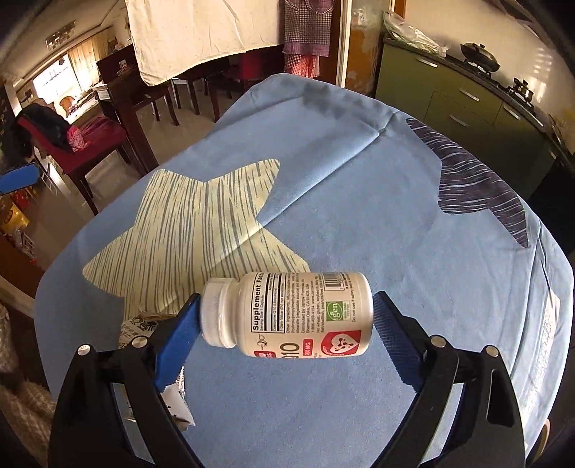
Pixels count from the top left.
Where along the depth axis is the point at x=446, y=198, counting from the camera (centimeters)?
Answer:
18.5 cm
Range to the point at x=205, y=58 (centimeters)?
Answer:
61.7 cm
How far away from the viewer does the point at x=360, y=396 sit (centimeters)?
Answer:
10.4 cm
